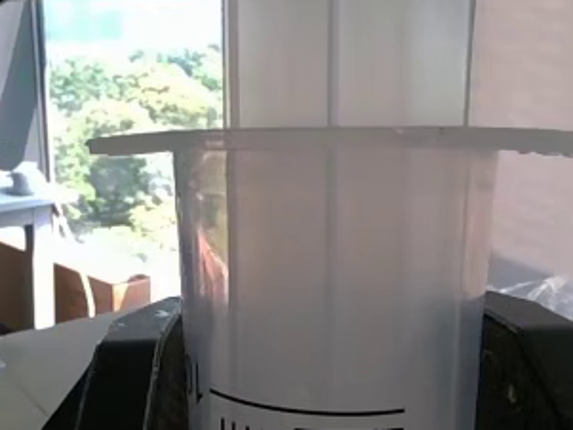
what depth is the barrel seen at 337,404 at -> approximately 7.9 cm
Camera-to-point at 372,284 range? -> approximately 7.7 cm
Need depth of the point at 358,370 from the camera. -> approximately 7.8 cm
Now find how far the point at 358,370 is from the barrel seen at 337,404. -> approximately 0.4 cm
